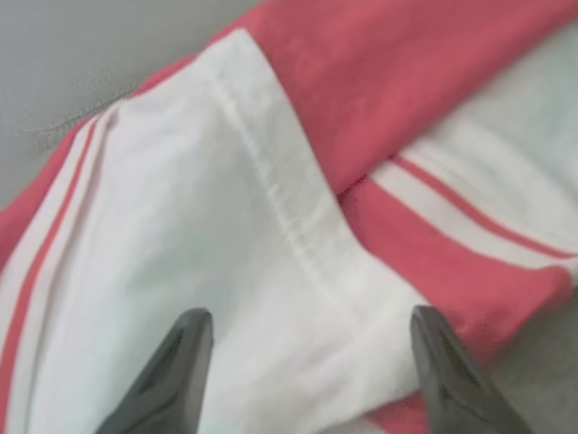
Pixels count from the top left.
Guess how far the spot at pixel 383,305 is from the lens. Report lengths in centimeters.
Around 11.8 centimeters.
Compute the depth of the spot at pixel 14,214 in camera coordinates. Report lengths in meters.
The depth is 0.150 meters.
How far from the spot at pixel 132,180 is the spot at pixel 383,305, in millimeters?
About 75 millimeters, straight-line.
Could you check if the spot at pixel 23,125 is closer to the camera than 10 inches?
no
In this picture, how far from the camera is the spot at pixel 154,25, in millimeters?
Close to 559 millimeters.
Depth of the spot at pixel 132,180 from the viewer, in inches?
Estimated at 5.5 inches.
